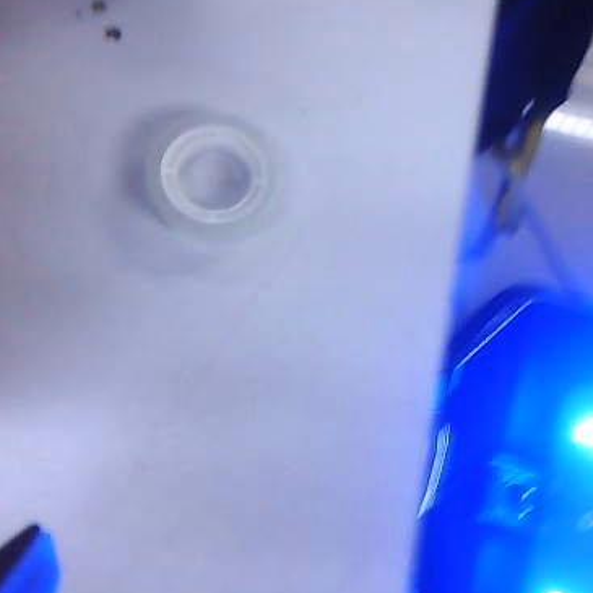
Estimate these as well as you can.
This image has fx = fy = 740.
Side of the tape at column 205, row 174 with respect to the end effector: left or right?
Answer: Left
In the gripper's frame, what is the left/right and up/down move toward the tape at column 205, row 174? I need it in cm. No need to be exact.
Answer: 7 centimetres to the left / 3 centimetres down
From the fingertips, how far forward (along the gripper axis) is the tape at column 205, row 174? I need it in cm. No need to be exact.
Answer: 19 centimetres
